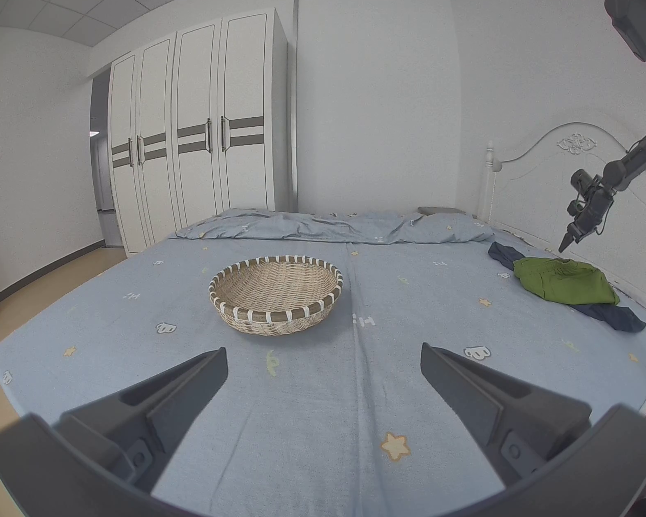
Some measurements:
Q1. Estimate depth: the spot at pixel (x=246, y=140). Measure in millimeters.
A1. 1240 millimeters

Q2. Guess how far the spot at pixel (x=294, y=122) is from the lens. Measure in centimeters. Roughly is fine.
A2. 161 centimeters

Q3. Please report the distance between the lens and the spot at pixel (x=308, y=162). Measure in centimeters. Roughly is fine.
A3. 176 centimeters

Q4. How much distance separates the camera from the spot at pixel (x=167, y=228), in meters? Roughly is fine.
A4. 1.49 meters

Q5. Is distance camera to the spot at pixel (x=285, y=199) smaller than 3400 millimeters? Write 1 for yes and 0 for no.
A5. 1

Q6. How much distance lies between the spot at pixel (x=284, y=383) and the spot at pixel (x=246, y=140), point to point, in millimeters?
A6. 1422 millimeters

